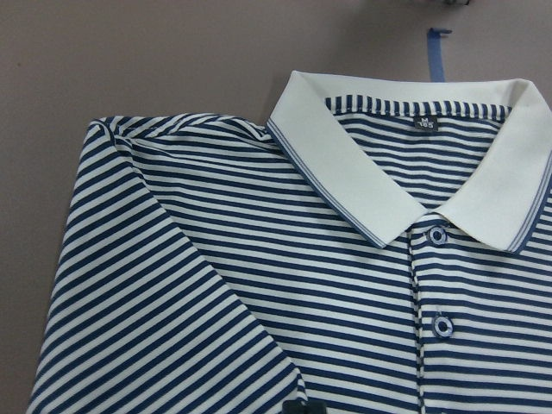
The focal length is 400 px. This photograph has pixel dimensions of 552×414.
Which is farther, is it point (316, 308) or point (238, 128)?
point (238, 128)

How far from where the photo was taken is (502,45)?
0.296 meters

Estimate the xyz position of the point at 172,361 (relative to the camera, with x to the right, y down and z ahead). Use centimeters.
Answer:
(-4.7, 6.9, 18.1)

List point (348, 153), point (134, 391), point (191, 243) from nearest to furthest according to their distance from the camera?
point (134, 391) → point (191, 243) → point (348, 153)

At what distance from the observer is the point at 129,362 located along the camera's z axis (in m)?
0.181

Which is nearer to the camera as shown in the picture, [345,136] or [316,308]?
[316,308]

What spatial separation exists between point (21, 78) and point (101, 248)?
13.5 centimetres

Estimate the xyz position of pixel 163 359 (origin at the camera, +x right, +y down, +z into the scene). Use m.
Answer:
(-0.051, 0.068, 0.182)

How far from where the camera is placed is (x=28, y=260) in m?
0.204

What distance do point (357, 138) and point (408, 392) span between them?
142 millimetres

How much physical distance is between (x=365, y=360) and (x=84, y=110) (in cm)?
21.4

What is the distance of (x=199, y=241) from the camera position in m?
0.214

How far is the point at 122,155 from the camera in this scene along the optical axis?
0.219 m

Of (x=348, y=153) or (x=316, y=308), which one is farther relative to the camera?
(x=348, y=153)

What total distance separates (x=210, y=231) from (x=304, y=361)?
8.2 cm

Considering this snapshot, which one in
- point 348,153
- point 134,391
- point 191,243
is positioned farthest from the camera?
point 348,153

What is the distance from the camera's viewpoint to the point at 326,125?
23.7 cm

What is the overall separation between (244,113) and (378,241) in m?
0.115

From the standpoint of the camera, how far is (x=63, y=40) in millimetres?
264

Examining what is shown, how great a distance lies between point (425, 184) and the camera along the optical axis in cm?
24.1

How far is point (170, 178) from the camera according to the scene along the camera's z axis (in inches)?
8.93

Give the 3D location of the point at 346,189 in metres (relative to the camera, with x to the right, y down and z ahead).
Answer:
(0.039, -0.011, 0.225)

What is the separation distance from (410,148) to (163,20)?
189 mm
